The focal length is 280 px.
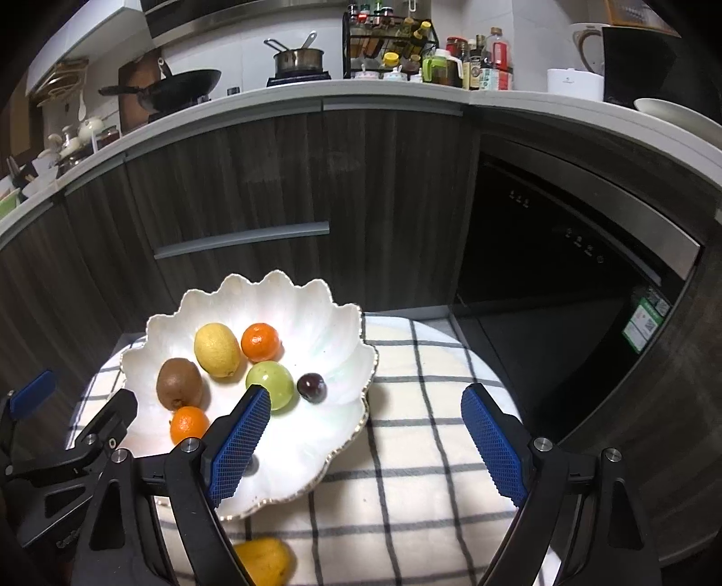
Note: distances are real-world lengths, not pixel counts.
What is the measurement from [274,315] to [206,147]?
557 millimetres

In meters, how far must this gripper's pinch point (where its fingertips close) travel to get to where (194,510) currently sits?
0.096

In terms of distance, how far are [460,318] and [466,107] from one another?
66.9 centimetres

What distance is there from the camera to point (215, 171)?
58.9cm

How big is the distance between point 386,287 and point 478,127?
578mm

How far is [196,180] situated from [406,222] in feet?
1.997

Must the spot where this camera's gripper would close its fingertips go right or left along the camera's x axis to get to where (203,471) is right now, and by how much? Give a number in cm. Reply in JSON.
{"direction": "left", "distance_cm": 4.8}

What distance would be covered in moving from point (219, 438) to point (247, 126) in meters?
0.716

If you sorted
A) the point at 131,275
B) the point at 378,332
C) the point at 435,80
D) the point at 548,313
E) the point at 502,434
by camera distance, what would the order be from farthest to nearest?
the point at 131,275 > the point at 435,80 > the point at 548,313 > the point at 378,332 > the point at 502,434

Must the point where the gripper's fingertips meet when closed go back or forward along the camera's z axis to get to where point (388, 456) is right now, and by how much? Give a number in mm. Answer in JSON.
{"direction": "forward", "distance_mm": 103}

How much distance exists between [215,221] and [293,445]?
0.692 m

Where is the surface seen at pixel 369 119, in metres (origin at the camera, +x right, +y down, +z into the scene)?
(0.010, -0.467, 0.564)

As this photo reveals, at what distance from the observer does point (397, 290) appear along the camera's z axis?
0.926m

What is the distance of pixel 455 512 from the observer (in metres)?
0.185

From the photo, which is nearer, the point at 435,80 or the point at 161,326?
the point at 161,326

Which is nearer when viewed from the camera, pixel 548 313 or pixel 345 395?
pixel 345 395

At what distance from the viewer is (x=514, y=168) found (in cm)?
47.9

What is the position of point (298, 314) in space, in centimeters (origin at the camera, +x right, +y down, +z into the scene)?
(-8.1, 0.5, 32.9)

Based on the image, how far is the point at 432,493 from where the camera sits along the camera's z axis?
202mm

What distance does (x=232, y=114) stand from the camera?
0.499m

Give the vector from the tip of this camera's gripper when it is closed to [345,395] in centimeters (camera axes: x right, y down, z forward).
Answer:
(-2.0, 4.3, 12.1)

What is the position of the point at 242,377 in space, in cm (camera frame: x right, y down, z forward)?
(-14.1, 7.7, 28.9)

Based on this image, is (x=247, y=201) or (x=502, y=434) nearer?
(x=502, y=434)

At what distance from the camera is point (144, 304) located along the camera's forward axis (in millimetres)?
812

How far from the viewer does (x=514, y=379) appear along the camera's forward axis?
0.605 metres

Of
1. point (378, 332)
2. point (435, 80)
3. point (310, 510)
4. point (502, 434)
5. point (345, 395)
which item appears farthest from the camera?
point (435, 80)

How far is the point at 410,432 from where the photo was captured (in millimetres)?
251
